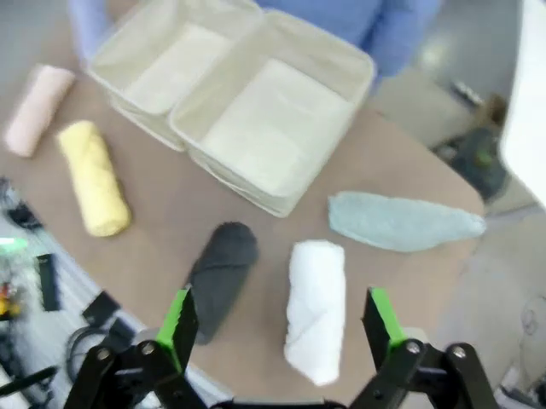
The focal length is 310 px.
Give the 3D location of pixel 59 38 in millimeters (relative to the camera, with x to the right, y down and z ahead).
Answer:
(-594, -480, 614)

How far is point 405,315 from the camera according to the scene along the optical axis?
1.689 feet

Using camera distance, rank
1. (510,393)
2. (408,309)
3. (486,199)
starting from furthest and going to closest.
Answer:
(510,393) → (486,199) → (408,309)

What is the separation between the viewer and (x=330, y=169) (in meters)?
0.56

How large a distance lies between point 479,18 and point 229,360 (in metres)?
1.80

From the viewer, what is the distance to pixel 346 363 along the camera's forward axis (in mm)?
498

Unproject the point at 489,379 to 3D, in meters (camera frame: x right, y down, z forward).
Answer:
(1.273, 0.991, 1.309)

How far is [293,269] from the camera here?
1.558 feet

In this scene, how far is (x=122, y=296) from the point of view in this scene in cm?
51.5

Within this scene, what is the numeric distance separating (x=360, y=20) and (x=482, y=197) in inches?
39.23

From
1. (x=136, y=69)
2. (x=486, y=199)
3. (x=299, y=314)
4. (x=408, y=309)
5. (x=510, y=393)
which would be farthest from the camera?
(x=510, y=393)

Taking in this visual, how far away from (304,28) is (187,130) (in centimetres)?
26.9

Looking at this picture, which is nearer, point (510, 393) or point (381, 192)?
point (381, 192)

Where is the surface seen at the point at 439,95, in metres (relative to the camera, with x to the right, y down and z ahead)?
(1.038, -0.728, 1.645)

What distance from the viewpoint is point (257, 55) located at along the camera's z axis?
1.768ft

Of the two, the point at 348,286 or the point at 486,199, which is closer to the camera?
the point at 348,286

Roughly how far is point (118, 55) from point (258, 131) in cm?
31.9

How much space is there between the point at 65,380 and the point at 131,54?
81.1 centimetres

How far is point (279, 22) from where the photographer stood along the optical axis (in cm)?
48.0

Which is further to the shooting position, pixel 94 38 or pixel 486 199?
pixel 486 199

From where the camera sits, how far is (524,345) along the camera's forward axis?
134.5cm

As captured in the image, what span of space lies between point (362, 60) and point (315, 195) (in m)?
0.25

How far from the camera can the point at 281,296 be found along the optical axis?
20.49 inches
